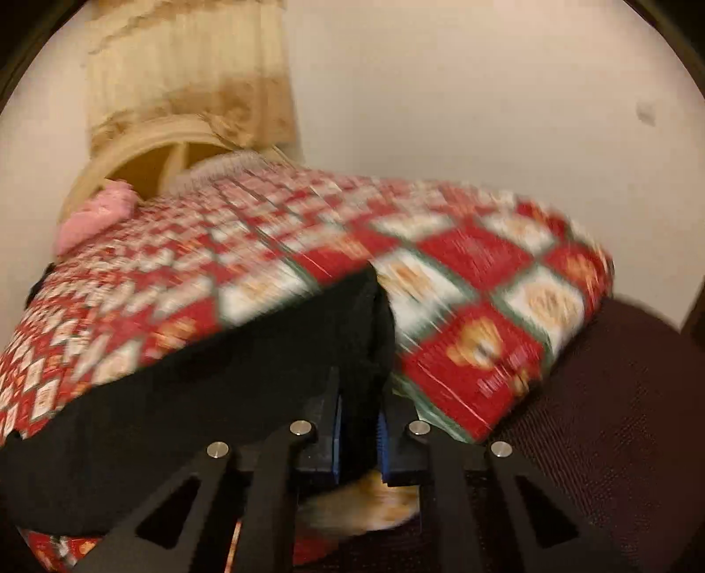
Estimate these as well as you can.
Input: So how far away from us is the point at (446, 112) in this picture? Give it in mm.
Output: About 1052 mm
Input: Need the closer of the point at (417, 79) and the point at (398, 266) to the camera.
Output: The point at (398, 266)
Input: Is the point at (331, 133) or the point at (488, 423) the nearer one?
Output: The point at (488, 423)
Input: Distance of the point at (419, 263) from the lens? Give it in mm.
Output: About 238 mm
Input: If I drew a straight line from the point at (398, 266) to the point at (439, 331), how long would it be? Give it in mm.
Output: About 82 mm
